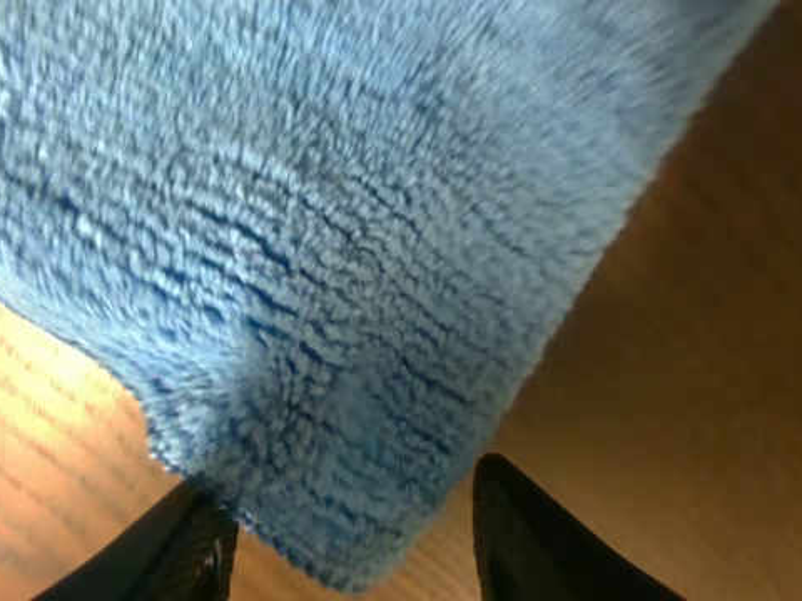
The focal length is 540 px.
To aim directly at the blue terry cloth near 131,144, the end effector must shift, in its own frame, up.
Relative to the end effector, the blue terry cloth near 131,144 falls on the left.
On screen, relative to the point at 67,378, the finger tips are lower.
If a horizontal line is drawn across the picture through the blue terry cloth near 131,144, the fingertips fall below it.
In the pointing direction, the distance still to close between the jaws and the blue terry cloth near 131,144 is 0.016 metres.
